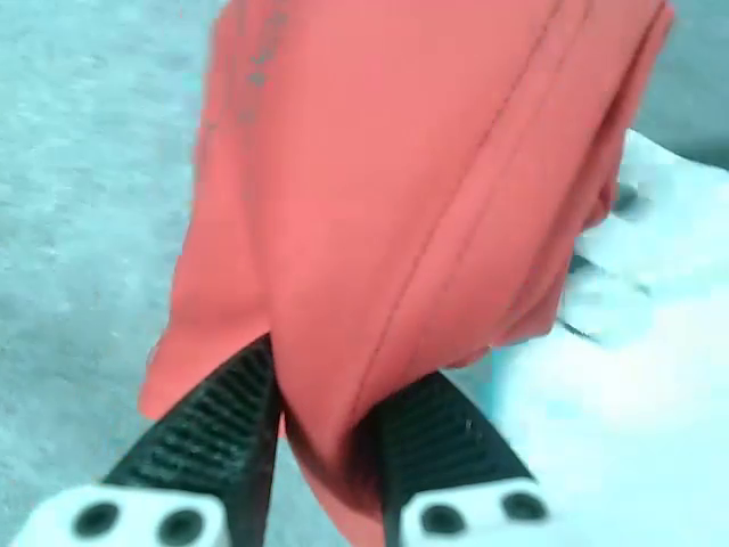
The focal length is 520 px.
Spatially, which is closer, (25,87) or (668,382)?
(668,382)

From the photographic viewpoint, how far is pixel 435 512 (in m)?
0.076

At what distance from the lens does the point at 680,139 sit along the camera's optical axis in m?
0.205

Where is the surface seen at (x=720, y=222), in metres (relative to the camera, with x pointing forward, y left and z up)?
(0.159, -0.111, 0.014)

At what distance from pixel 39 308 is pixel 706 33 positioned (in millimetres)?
311

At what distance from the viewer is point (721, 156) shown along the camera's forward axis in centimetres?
20.3

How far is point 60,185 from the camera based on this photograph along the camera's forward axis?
236 mm

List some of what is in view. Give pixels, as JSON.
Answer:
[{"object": "red shirt", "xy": [387, 205]}]

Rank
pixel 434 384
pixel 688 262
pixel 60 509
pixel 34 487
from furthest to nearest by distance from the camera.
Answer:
1. pixel 34 487
2. pixel 688 262
3. pixel 434 384
4. pixel 60 509

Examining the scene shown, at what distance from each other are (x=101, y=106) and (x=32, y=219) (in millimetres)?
63

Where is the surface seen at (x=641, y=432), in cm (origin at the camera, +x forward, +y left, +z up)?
(18.1, -9.9, -5.8)

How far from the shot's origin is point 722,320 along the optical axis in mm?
167

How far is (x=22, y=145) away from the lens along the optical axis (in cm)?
23.5

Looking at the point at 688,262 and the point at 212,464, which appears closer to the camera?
the point at 212,464

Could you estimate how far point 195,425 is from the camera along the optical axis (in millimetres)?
93

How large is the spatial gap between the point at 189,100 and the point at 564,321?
17.5 cm

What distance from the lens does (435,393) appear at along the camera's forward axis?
106mm

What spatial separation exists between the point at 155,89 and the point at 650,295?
20.9cm
